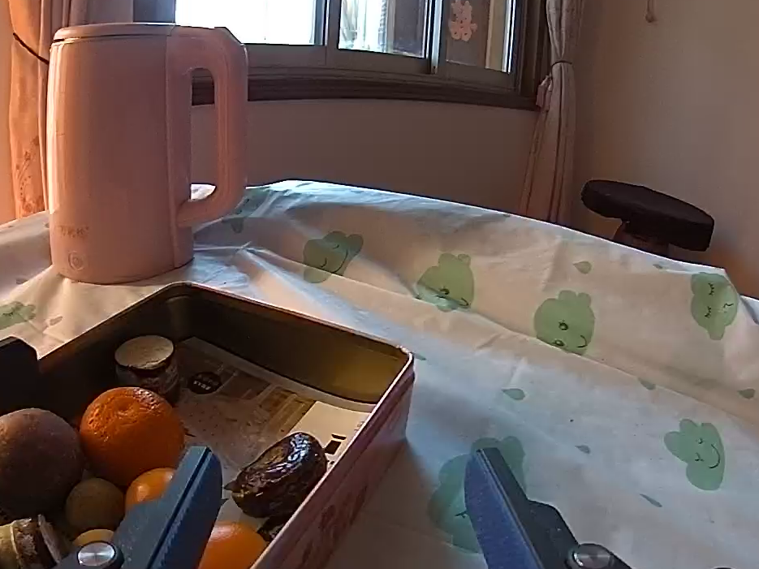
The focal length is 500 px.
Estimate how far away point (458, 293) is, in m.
0.36
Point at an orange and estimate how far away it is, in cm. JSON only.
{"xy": [233, 549], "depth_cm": 15.0}
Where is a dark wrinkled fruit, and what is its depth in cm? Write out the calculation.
Location: (282, 476)
Edge pixels: (243, 511), (321, 446)
Size in pixels = sqrt((321 - 243)^2 + (511 - 446)^2) = 102 px
Actual size ≈ 4.0 cm
Depth = focal length * actual size / size in pixels = 500 * 4.0 / 102 = 19.6 cm
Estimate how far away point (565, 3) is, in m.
1.68
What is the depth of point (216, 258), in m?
0.42
